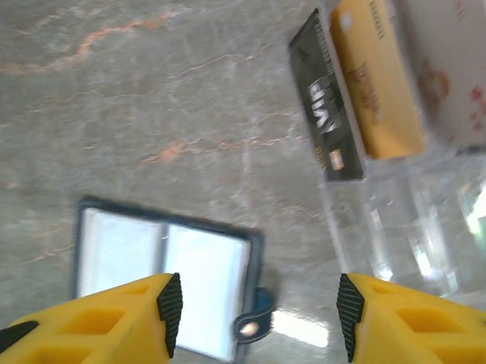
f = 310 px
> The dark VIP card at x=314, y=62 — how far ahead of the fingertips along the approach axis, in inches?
4.6 inches
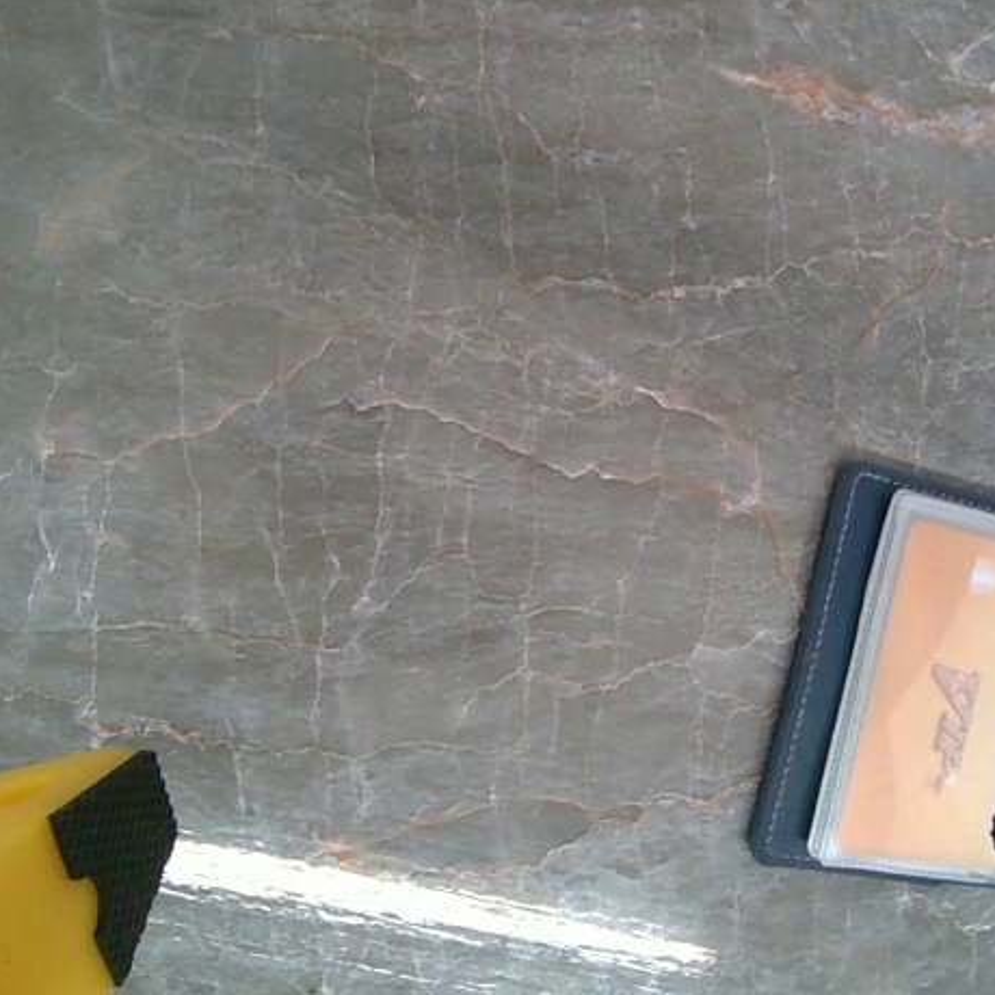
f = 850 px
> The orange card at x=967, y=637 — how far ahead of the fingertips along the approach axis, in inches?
4.4 inches
